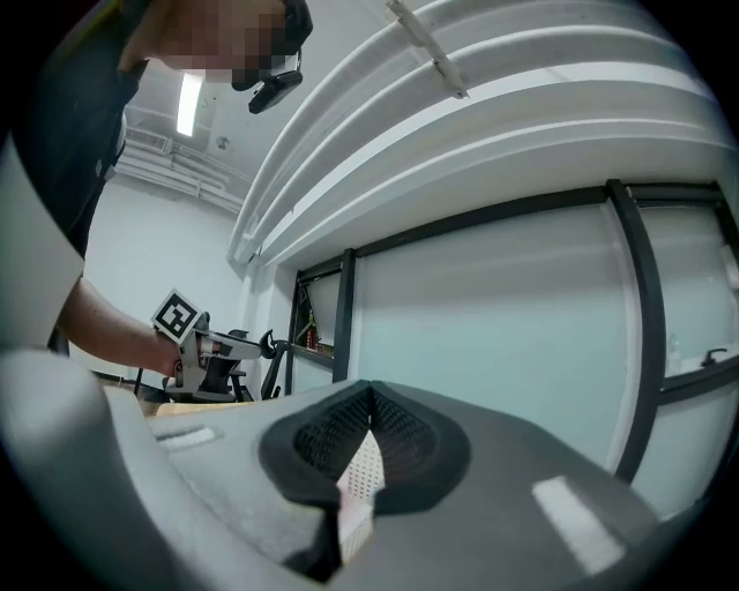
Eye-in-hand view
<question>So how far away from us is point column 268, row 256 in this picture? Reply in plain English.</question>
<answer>I'd say 85.6 in.</answer>
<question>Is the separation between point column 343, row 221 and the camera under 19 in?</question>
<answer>no</answer>
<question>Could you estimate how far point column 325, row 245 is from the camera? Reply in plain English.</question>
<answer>It's about 55.3 in away.</answer>
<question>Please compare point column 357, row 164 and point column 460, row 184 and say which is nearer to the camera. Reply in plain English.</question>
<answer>Point column 460, row 184, it seems.</answer>
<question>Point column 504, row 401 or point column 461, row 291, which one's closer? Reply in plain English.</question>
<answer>Point column 504, row 401 is nearer the lens.</answer>
